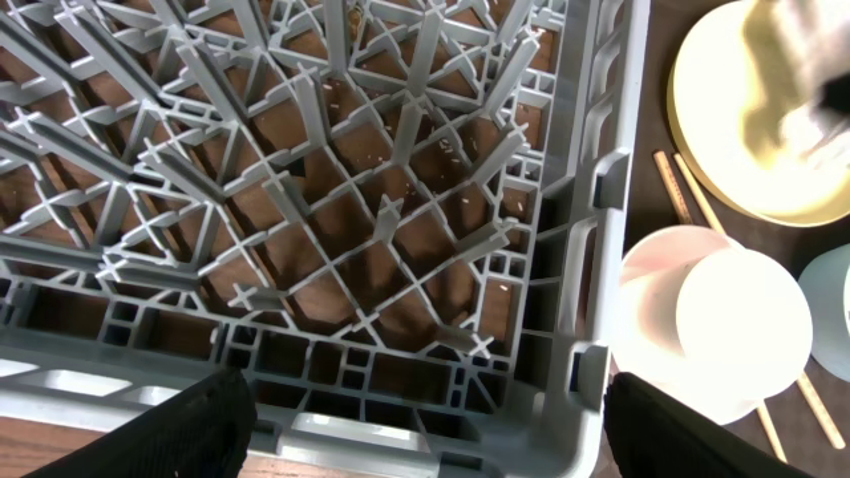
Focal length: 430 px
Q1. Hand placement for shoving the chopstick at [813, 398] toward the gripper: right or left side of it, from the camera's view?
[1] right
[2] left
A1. [1] right

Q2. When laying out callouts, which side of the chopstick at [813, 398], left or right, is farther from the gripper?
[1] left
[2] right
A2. [2] right

